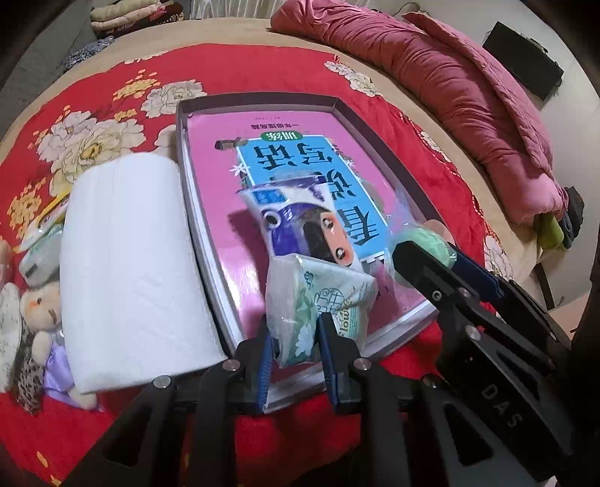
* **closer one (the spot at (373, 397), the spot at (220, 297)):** the spot at (373, 397)
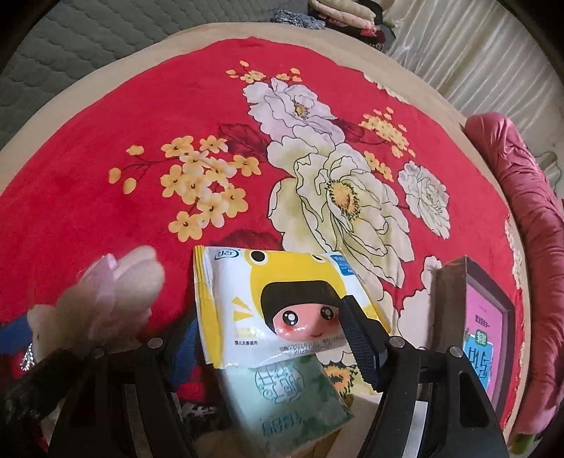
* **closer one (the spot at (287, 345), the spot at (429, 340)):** the spot at (287, 345)
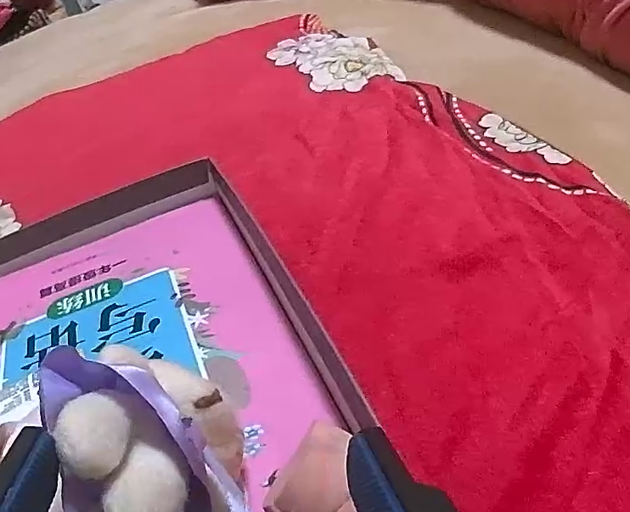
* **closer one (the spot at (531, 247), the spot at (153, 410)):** the spot at (153, 410)
